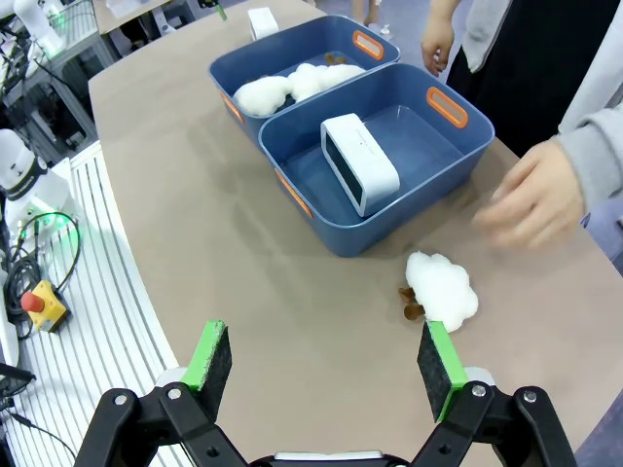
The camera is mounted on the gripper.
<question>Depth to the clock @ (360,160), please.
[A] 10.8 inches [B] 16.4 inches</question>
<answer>B</answer>
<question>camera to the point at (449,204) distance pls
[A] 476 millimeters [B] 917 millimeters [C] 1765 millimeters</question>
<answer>A</answer>
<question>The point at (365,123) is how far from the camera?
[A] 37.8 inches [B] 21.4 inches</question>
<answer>B</answer>
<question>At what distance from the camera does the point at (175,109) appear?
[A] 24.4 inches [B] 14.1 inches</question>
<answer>A</answer>
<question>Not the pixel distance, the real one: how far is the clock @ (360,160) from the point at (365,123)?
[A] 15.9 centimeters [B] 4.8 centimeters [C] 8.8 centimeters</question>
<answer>A</answer>
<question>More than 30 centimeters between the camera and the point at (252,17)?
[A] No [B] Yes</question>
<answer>B</answer>
